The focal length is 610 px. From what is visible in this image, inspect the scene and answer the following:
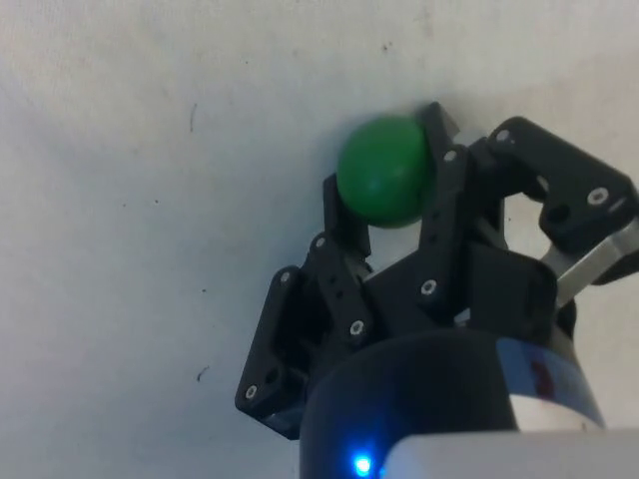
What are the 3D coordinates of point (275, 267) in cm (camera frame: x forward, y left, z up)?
(30.5, 2.3, -0.9)

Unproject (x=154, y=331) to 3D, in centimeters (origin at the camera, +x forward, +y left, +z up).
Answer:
(33.5, 9.2, -4.5)

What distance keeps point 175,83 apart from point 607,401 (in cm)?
32.7

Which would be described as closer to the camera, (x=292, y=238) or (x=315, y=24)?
(x=315, y=24)

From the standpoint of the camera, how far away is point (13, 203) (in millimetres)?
274

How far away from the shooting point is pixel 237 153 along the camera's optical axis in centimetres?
25.9

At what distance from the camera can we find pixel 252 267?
0.304 meters

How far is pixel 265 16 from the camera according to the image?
22.1cm

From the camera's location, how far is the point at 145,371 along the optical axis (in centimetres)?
35.9

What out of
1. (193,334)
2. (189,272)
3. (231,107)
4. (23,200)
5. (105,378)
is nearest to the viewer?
(231,107)

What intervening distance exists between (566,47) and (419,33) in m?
0.057

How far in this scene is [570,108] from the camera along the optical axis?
249 millimetres

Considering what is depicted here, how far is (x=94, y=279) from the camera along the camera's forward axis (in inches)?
12.10

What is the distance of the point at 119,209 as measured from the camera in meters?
0.277

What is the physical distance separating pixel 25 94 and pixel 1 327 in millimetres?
149

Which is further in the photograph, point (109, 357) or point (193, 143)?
point (109, 357)

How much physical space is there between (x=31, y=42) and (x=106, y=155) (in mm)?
51

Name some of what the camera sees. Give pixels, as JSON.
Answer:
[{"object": "green ball", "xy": [384, 172]}]
